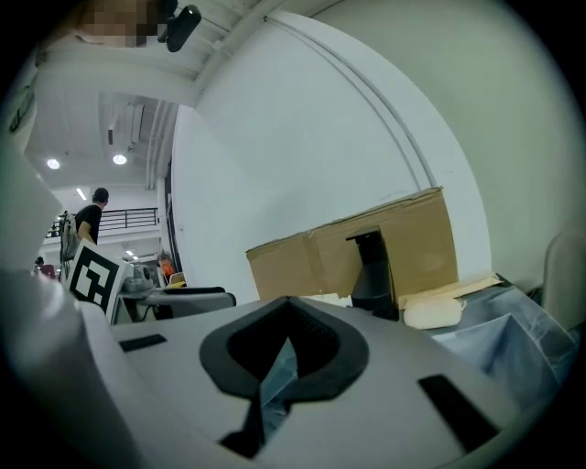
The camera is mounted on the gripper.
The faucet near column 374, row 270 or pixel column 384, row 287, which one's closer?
pixel column 384, row 287
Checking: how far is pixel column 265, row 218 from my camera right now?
19.3 inches
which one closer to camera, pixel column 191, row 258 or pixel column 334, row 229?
pixel column 334, row 229
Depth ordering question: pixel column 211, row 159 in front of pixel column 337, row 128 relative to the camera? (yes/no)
no
